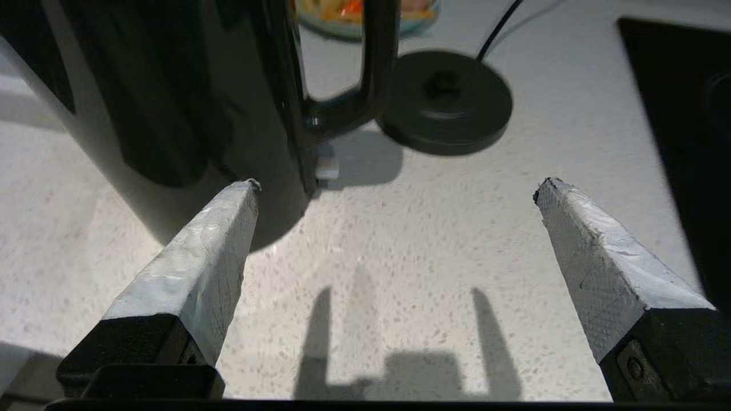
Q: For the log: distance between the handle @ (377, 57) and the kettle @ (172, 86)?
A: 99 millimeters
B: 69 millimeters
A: A
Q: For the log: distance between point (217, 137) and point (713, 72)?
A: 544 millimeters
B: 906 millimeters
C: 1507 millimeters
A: A
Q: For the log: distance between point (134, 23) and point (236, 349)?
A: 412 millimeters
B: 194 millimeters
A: B
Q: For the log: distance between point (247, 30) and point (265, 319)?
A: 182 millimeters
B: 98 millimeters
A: A
